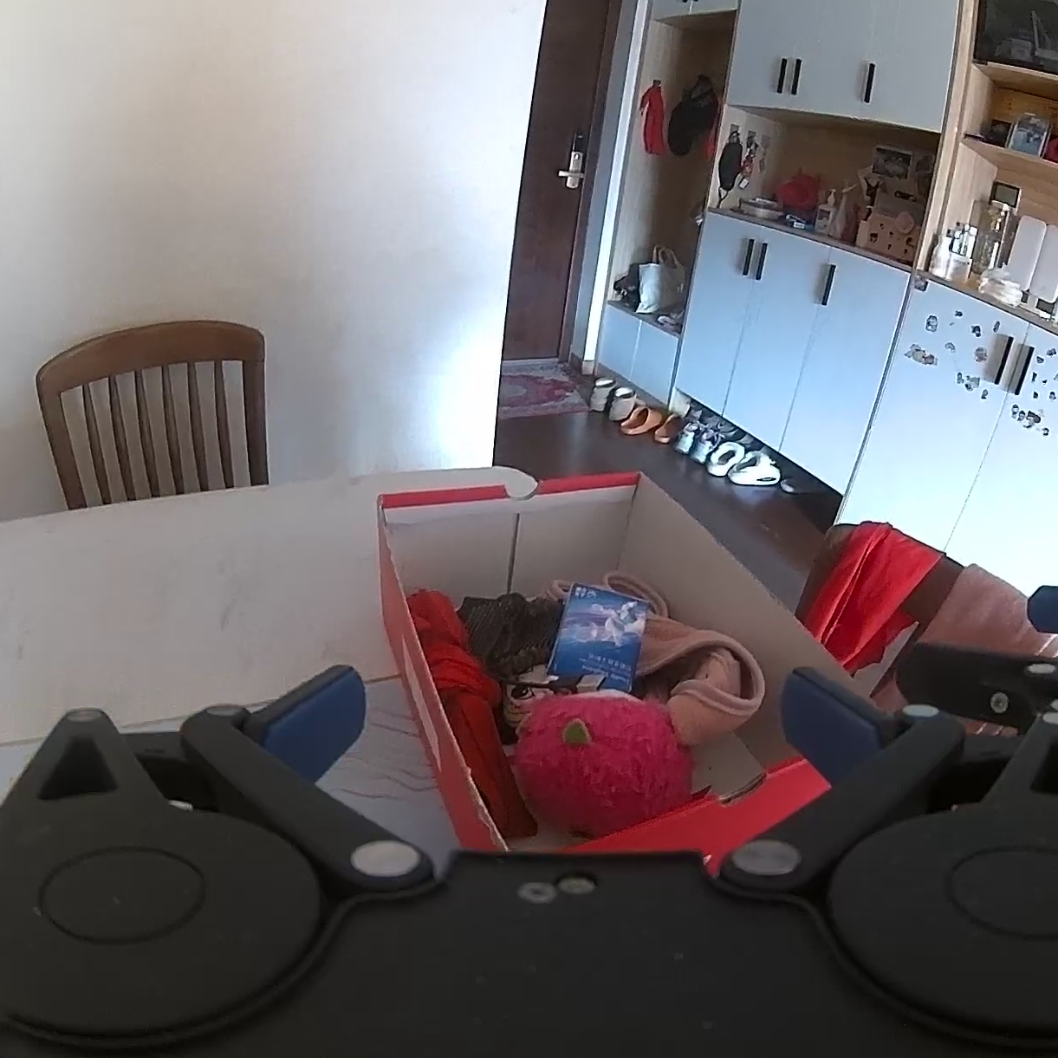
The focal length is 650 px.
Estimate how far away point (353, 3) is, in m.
0.838
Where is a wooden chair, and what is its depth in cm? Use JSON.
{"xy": [159, 418], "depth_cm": 101.0}
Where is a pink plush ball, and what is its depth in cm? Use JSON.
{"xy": [601, 764], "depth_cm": 29.3}
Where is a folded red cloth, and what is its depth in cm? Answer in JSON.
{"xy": [463, 678], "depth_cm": 36.6}
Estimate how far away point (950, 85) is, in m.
1.368
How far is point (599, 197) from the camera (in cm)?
285.3
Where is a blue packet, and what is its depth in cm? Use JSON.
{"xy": [601, 634], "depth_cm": 38.9}
